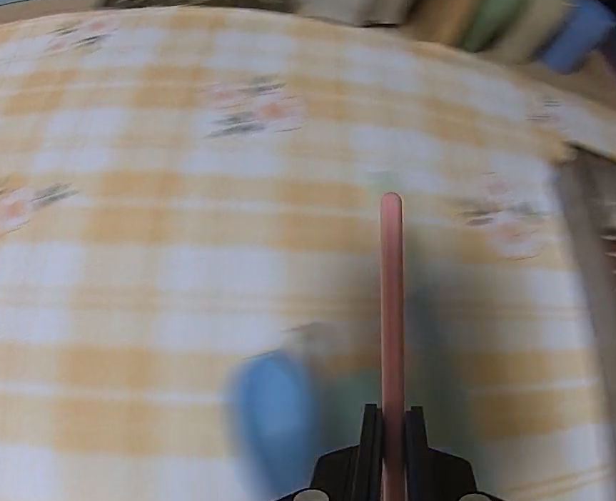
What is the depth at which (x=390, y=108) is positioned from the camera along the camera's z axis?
0.999ft

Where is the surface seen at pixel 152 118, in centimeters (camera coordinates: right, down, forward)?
(-10.2, -8.6, 26.4)

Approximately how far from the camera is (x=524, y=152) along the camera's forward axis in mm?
312

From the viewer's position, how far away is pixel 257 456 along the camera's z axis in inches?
6.37

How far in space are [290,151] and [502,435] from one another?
0.658ft

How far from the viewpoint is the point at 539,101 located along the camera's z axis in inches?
14.29

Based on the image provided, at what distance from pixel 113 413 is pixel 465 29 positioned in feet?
1.444

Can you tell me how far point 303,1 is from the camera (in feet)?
1.314

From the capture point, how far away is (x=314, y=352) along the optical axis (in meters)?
0.201

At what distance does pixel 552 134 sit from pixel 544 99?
5.6 centimetres

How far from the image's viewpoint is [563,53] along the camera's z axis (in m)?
0.435

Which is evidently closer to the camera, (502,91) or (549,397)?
(549,397)

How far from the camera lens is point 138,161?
0.244 metres

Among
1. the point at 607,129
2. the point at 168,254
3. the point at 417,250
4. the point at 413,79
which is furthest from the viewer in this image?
the point at 607,129

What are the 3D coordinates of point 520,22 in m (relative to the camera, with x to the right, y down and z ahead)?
(0.216, -0.259, 0.394)

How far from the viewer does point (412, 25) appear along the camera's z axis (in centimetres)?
41.2

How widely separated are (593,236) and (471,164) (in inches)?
3.88

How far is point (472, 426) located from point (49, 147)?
295mm

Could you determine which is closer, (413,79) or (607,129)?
(413,79)

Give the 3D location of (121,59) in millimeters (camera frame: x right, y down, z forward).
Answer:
(-147, -146, 293)

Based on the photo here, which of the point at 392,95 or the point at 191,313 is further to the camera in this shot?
the point at 392,95

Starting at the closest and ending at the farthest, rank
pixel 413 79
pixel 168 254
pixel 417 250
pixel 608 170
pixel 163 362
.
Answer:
pixel 163 362 < pixel 168 254 < pixel 417 250 < pixel 608 170 < pixel 413 79

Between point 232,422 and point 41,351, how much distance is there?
100 mm
